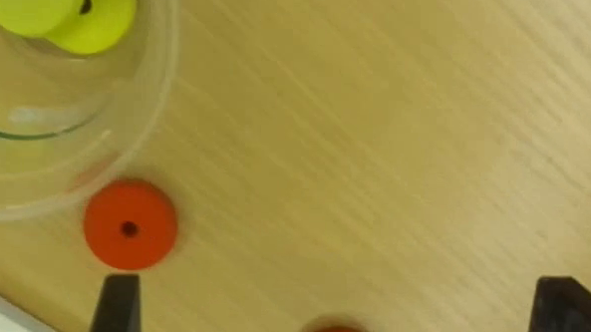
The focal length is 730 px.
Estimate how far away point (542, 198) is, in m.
0.286
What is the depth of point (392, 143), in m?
0.281
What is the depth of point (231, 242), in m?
0.299
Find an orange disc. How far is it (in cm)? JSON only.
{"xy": [129, 222], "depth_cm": 29.4}
